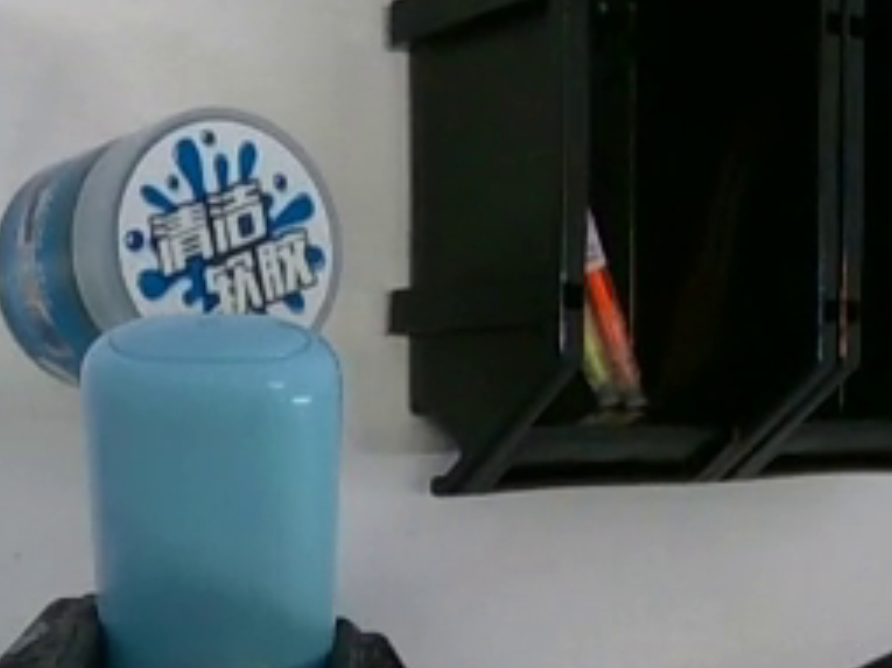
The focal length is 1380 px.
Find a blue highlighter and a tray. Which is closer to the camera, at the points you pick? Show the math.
Blue highlighter: pixel (208, 484), depth ≈ 12.7 cm
Tray: pixel (732, 29), depth ≈ 44.5 cm
Comparison: 12.7 < 44.5
Answer: blue highlighter
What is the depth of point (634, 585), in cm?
49.4
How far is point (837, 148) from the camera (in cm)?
42.3
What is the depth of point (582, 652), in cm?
48.2
